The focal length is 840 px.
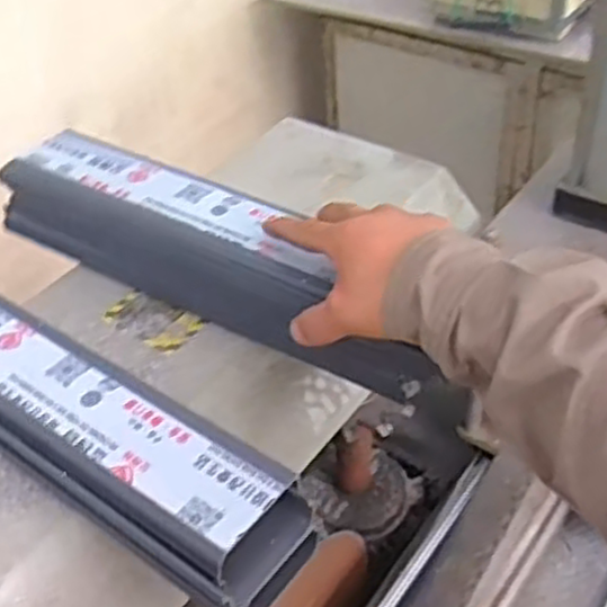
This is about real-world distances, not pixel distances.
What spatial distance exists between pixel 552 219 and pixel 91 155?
0.435m

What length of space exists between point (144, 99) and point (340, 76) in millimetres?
442

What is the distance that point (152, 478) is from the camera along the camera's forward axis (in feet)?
1.609

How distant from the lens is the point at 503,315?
17.33 inches

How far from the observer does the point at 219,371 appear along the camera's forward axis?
627 millimetres

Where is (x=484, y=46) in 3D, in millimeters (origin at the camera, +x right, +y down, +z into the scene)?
(327, -463, 1518)

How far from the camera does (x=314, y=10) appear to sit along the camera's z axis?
68.48 inches

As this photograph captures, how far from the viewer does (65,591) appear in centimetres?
52.9

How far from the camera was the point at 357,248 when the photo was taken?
1.699 feet

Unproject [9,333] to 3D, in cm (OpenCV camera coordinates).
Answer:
(-21.0, 2.2, 59.3)

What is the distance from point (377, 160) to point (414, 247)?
0.361 metres

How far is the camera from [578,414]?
1.341 ft

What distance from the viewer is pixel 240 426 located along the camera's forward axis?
0.617 metres

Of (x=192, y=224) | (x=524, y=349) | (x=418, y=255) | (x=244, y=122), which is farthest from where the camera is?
(x=244, y=122)

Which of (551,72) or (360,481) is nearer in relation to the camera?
(360,481)

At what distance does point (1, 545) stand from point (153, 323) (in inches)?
8.57

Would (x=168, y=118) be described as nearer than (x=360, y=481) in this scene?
No

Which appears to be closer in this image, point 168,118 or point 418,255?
point 418,255

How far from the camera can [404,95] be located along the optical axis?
5.626 feet

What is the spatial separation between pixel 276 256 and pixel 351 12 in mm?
1219

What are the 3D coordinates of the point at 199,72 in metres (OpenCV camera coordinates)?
(-0.211, -0.470, 1.702)

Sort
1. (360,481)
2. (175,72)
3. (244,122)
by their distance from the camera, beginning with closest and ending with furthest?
(360,481) → (175,72) → (244,122)

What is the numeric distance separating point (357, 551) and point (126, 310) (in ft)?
1.241
